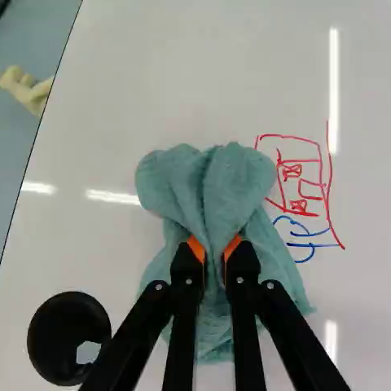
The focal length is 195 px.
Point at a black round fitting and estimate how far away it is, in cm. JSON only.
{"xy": [54, 337], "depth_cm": 19.1}
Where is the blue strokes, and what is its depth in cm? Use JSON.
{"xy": [311, 245], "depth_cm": 21.3}
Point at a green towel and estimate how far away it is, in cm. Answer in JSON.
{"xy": [225, 183], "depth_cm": 18.1}
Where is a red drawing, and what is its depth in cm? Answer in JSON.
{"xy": [292, 171], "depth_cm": 23.1}
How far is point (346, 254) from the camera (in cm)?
20.9
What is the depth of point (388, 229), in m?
0.214
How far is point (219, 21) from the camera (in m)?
0.277
